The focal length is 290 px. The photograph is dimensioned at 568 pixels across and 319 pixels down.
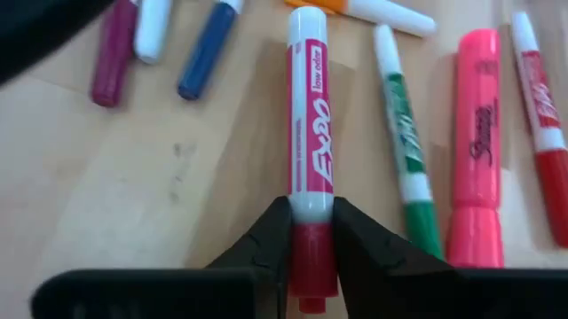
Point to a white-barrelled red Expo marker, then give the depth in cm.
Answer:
(309, 151), 9.5 cm

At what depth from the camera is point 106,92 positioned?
10.3 centimetres

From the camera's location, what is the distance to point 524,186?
5.25 inches

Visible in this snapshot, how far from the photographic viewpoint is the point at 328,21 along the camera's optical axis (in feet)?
0.462

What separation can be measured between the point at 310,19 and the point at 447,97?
79mm

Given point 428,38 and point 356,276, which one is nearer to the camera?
point 356,276

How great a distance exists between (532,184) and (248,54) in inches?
5.73

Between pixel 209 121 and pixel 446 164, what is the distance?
0.105 meters

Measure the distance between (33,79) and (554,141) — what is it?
0.223m

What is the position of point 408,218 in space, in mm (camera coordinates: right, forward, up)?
(46, 108, -21)

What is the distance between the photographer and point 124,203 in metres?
0.100

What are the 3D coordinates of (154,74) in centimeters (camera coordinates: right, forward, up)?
(-5.3, 11.6, 3.5)

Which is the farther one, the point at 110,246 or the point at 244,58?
the point at 244,58

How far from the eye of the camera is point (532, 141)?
0.142 meters

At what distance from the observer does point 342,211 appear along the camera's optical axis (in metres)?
0.091

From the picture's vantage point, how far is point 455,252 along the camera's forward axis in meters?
0.112

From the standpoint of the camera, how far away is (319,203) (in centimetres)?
9.1

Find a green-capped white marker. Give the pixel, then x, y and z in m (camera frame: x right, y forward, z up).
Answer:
[406,145], at (0.048, 0.116, 0.007)

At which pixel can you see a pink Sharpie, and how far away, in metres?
(477,151), 0.120 metres
